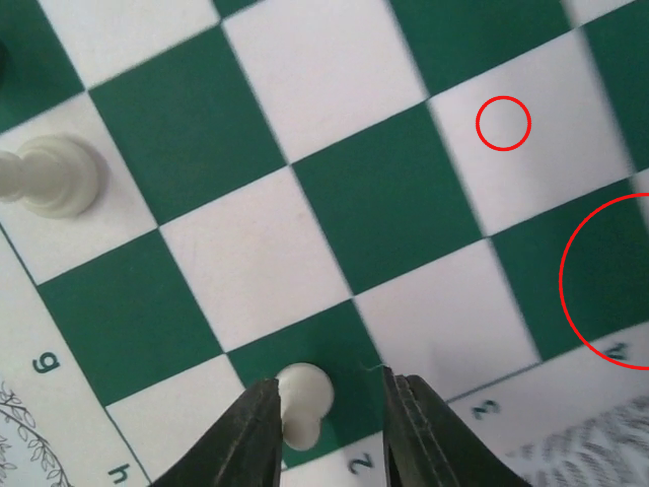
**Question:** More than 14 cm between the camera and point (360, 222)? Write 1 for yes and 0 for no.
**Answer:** 0

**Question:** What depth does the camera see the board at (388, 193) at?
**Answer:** approximately 10.8 cm

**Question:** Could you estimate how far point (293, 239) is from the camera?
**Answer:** approximately 11.0 cm

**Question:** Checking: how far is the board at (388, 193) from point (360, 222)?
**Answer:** approximately 1.0 cm

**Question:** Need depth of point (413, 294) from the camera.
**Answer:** approximately 11.1 cm

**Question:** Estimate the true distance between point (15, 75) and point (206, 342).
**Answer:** approximately 8.1 cm

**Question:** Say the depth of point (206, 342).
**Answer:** approximately 11.5 cm

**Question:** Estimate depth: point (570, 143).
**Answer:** approximately 10.4 cm

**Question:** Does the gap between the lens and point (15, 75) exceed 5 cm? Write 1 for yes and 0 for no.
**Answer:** 1

